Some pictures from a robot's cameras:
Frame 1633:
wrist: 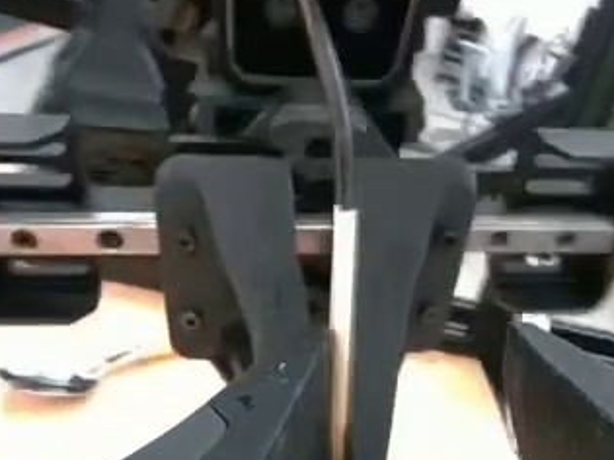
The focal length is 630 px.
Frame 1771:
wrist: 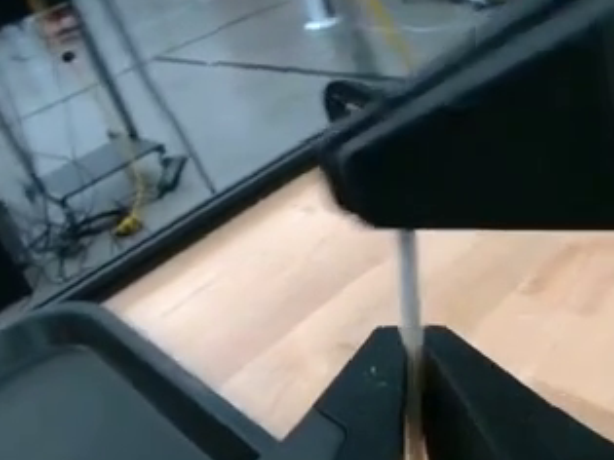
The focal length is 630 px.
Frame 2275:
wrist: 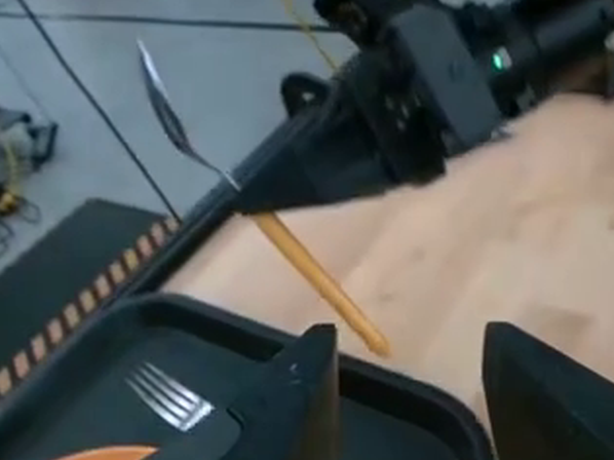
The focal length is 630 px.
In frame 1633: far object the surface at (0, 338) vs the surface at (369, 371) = surface at (0, 338)
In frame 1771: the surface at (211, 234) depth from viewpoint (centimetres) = 52.9
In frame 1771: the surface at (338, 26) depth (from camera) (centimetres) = 474.5
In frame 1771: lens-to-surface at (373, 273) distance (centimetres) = 41.5
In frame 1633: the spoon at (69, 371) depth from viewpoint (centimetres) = 40.2
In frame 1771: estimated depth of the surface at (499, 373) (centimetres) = 8.2
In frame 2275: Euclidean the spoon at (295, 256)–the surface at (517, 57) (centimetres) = 14.4
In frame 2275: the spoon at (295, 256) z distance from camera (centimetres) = 32.1
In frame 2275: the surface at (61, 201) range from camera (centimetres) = 255.9
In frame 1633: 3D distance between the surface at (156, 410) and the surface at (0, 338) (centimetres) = 11.8
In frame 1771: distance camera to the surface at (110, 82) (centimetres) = 314.2
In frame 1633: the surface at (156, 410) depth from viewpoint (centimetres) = 39.9
